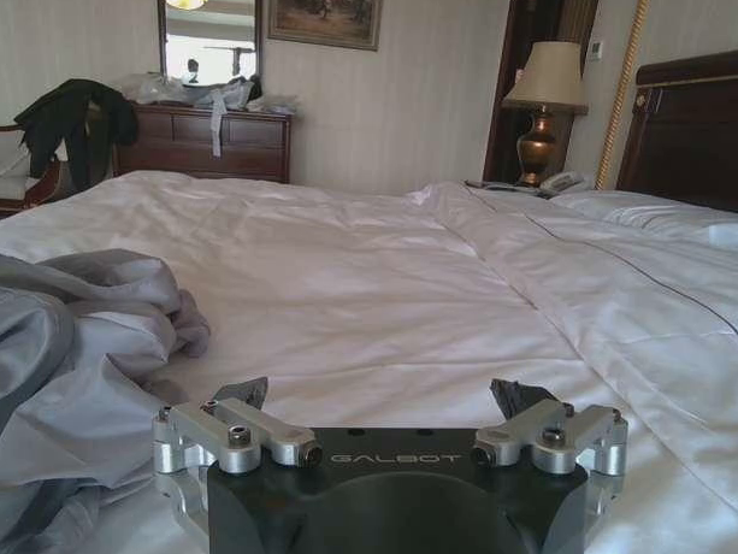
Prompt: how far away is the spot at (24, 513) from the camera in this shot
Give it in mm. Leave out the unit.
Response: 277

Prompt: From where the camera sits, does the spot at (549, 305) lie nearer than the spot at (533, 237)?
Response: yep

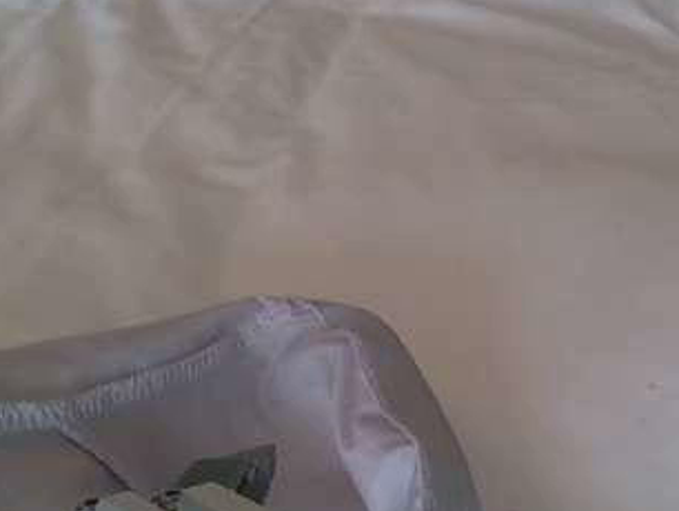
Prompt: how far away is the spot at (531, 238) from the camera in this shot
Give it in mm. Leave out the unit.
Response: 410

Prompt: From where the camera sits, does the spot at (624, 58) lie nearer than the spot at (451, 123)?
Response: nope

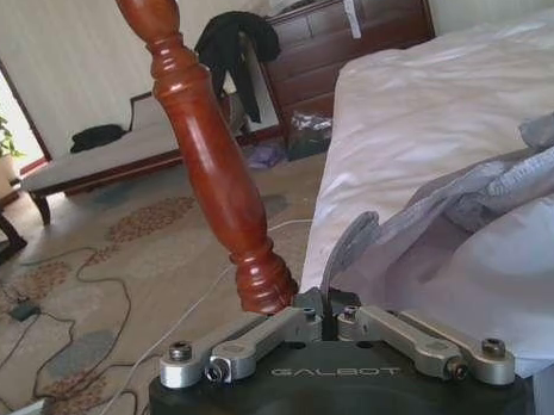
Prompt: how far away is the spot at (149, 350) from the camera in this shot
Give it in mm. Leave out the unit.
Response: 1624

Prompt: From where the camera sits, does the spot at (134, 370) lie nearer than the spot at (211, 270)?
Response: yep

